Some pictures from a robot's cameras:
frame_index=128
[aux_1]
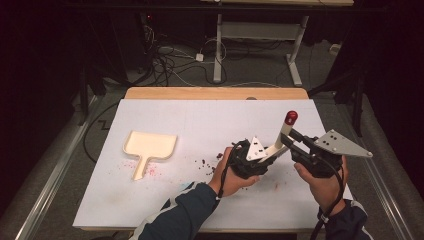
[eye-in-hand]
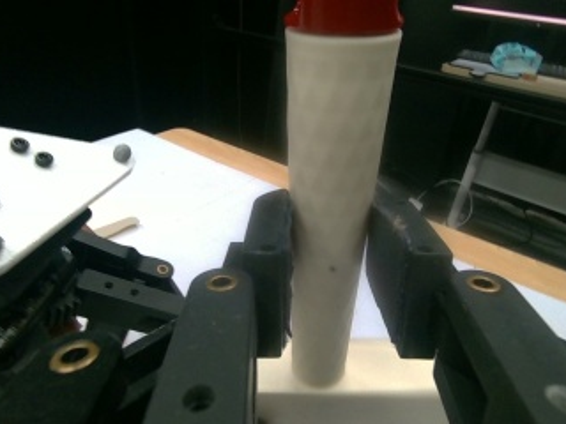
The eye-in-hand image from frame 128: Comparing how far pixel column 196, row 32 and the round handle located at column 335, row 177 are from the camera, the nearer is the round handle located at column 335, row 177.
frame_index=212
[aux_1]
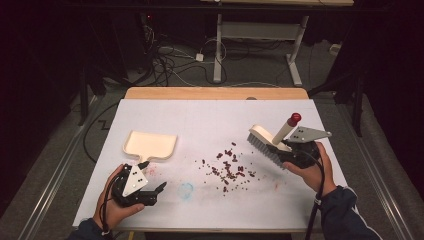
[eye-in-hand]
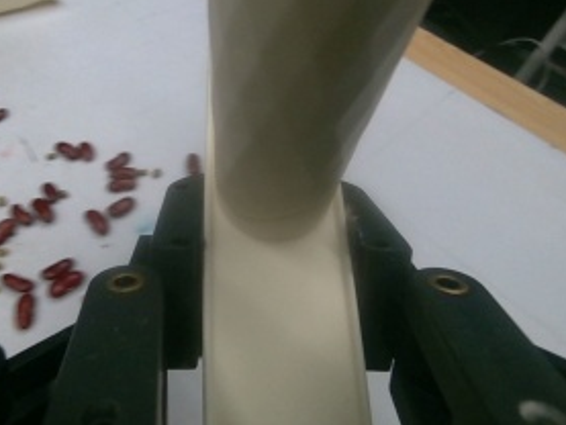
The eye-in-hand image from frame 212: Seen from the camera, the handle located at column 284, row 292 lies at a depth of 3.2 inches.
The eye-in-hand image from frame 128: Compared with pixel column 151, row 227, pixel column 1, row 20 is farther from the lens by 20.6 inches.
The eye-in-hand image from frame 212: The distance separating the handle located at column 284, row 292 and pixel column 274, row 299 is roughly 0.1 inches.
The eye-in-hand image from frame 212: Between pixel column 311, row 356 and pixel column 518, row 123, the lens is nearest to pixel column 311, row 356.
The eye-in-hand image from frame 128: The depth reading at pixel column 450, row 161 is 66.1 inches.
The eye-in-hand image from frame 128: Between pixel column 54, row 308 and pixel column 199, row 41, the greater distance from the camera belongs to pixel column 199, row 41.
